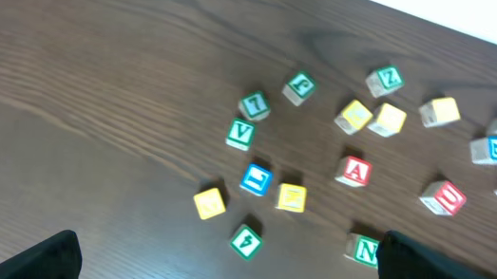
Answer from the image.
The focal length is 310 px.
Say which of the yellow cube located at (208, 199) and the red-lettered wooden cube located at (443, 197) is closer to the gripper's fingertips.
Answer: the yellow cube
What is the separation between the fingertips and the yellow-topped cube located at (386, 124)?
Answer: ~36.6 cm
